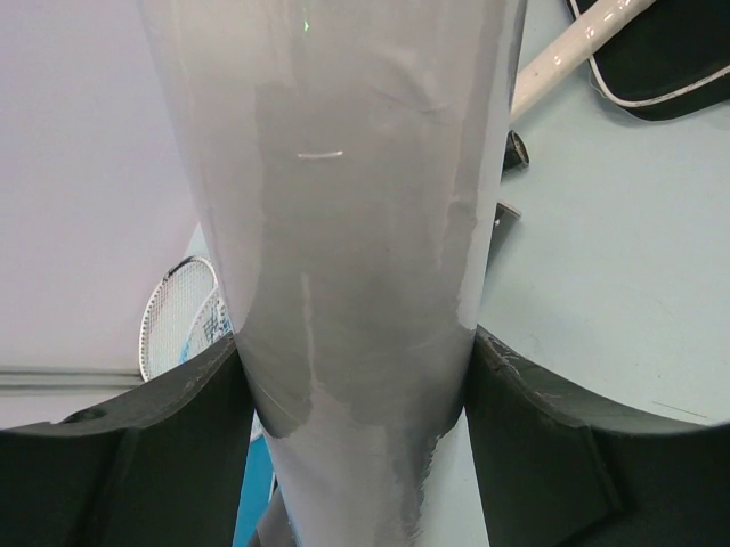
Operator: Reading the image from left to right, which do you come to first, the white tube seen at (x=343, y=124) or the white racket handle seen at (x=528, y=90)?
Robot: the white tube
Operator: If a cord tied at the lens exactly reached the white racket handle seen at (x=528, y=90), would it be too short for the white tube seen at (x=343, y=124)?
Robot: no
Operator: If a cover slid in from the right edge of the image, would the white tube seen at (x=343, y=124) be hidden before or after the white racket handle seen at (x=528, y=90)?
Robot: after
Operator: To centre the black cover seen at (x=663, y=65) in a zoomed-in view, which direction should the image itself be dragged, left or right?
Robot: left
